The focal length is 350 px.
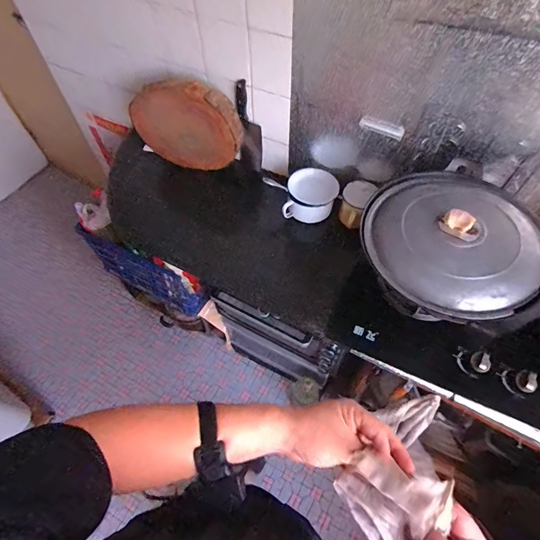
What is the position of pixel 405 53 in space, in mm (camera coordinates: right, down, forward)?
(277, -444, 717)

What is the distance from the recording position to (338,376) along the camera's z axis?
115.2cm

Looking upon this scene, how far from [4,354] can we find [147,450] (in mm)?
1764

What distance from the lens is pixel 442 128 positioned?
78.5 centimetres

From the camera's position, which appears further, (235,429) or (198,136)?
(198,136)

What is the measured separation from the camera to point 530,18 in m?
0.58

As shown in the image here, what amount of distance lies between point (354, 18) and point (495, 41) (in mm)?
268

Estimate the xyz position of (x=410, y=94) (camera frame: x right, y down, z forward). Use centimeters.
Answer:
(30.7, -38.2, 76.2)

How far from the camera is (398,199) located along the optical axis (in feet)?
2.48

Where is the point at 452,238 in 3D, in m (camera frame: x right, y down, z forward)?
(0.351, -0.061, 0.673)

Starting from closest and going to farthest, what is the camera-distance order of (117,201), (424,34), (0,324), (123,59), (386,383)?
(424,34), (386,383), (117,201), (123,59), (0,324)

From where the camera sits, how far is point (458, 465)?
1.22 metres

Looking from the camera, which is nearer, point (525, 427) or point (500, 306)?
point (500, 306)

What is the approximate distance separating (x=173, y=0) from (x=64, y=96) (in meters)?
0.60

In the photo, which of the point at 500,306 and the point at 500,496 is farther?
the point at 500,496

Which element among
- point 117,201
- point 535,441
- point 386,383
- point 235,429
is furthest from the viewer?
point 117,201

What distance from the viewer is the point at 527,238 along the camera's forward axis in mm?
662

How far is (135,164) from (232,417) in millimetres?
1026

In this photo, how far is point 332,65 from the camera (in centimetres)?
81.1

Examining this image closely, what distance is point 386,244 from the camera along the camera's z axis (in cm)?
69.6

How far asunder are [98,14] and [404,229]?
140.7cm

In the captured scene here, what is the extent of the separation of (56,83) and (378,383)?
169.1cm

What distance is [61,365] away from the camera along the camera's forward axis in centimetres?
166.9
